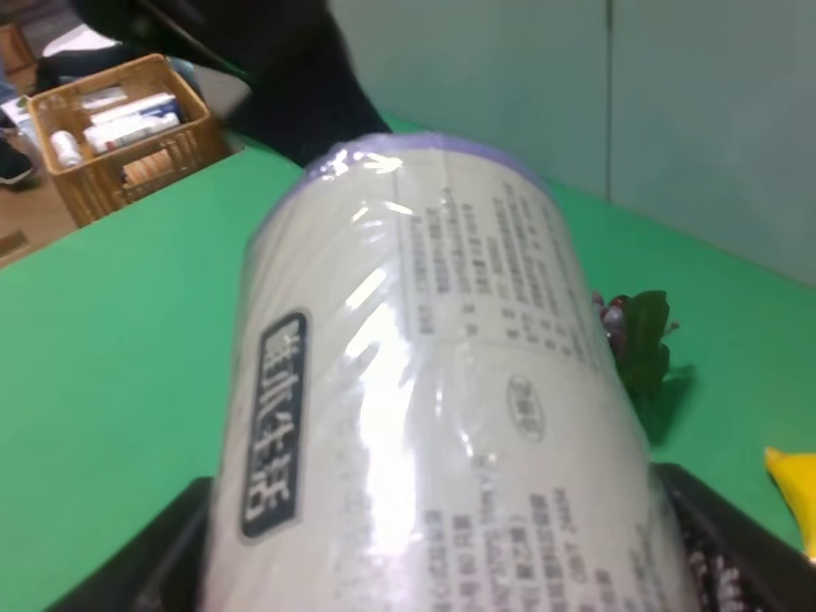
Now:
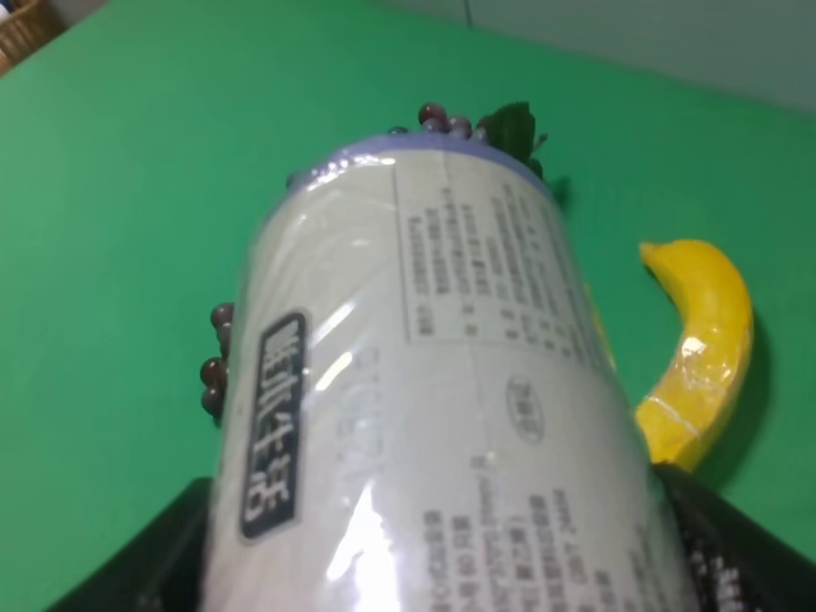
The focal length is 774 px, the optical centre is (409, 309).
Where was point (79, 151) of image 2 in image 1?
[235, 259]
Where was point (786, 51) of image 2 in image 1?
out of view
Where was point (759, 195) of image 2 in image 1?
out of view
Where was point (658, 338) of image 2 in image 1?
hidden
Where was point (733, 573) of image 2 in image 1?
on the gripper
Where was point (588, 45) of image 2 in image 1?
[727, 241]
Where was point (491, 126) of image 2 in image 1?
[629, 307]
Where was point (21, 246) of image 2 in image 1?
[168, 337]
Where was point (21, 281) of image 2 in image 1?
[162, 369]
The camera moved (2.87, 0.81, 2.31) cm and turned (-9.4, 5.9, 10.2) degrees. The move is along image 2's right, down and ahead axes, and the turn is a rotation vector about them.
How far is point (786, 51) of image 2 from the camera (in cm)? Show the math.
Match in image 1: out of view, so can't triangulate
Depth by eye ≈ 49.3 cm
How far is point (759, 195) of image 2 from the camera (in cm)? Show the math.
Match in image 1: out of view, so can't triangulate
Depth by eye ≈ 48.1 cm
